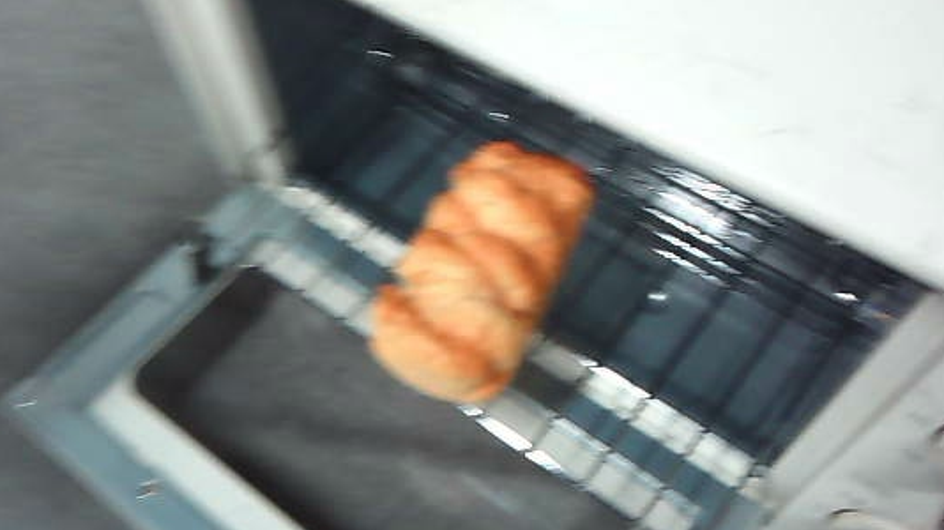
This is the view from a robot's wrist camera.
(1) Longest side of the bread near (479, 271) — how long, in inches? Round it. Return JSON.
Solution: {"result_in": 4}
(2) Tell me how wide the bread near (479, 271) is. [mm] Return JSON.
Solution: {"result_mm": 53}
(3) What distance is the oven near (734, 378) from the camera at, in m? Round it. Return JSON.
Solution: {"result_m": 0.37}
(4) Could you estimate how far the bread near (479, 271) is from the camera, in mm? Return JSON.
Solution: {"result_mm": 279}
